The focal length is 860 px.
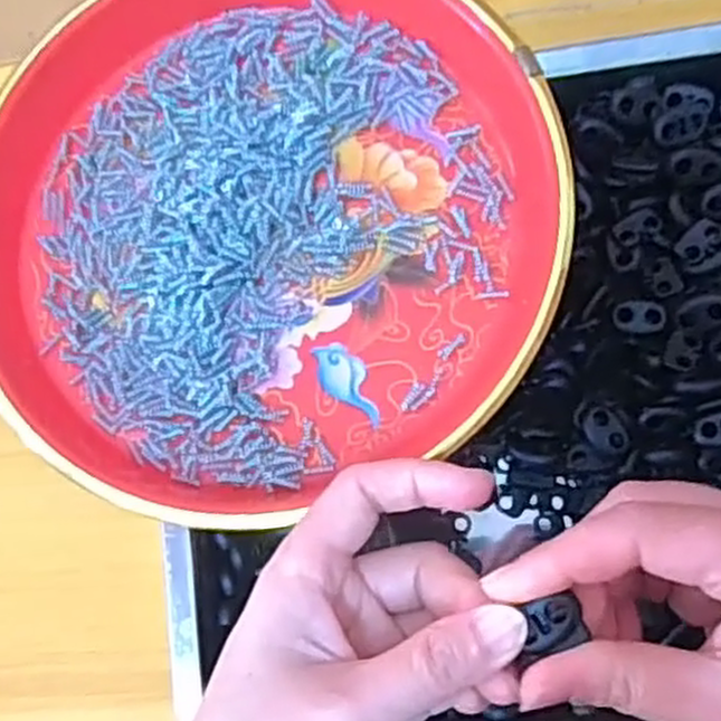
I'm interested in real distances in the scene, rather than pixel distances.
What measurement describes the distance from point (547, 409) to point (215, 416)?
5.13 inches

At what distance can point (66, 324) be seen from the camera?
34.2 cm

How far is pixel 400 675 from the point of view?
0.737ft

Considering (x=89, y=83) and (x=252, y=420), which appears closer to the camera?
(x=252, y=420)

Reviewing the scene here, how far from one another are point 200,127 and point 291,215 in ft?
0.179

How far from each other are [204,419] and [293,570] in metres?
0.092

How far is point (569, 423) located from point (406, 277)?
8.6cm

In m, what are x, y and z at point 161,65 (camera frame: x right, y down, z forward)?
(-0.083, -0.121, 0.371)

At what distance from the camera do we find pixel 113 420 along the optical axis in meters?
0.326

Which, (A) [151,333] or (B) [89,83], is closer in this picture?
(A) [151,333]

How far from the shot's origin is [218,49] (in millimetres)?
368

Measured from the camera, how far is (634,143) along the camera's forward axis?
356 mm

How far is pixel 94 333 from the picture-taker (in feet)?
1.110

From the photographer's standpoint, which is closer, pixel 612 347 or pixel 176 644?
pixel 176 644

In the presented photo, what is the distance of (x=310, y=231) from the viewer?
0.339m

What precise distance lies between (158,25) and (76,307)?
0.127 m

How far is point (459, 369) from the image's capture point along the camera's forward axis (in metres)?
0.320

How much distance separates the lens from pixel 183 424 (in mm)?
324

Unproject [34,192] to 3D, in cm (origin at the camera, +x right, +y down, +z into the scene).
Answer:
(-13.6, -6.8, 36.1)

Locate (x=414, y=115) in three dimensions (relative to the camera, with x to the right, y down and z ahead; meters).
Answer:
(0.020, -0.095, 0.353)

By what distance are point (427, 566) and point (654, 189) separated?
18.3cm
